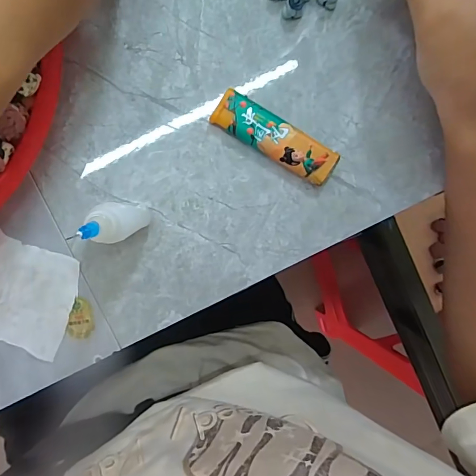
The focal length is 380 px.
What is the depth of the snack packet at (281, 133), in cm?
23.1
